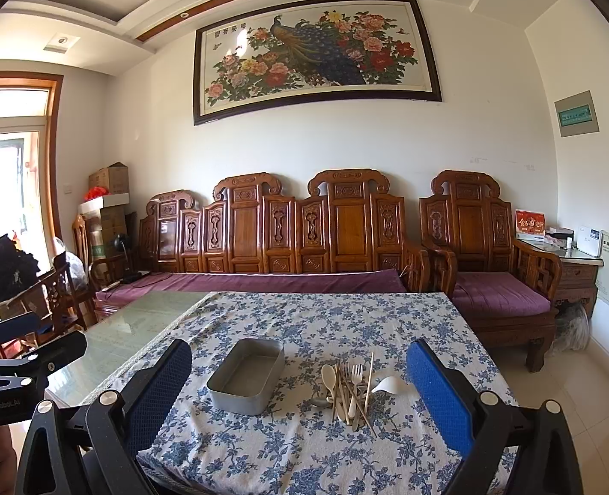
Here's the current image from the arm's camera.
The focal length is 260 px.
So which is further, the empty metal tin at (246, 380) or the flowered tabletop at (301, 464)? The empty metal tin
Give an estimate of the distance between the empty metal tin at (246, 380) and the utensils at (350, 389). Approx. 24.0 centimeters
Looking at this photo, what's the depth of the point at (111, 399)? Approx. 5.8 centimeters
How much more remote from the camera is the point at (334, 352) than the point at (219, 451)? Approx. 30.5 centimeters
